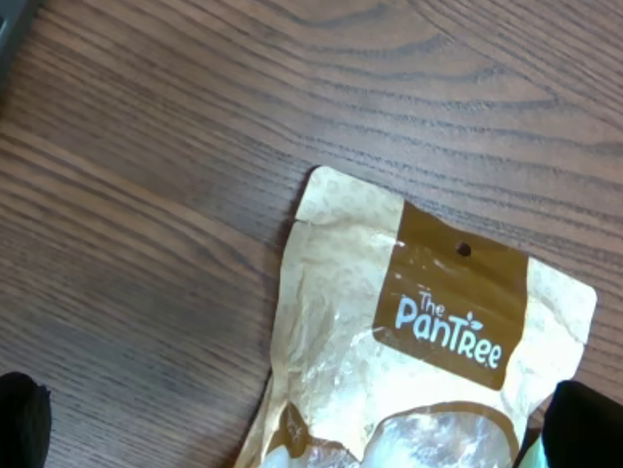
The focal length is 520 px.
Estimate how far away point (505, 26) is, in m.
0.239
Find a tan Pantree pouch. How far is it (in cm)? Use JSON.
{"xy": [433, 326], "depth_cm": 21.4}
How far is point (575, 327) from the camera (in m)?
0.249
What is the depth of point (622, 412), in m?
0.078
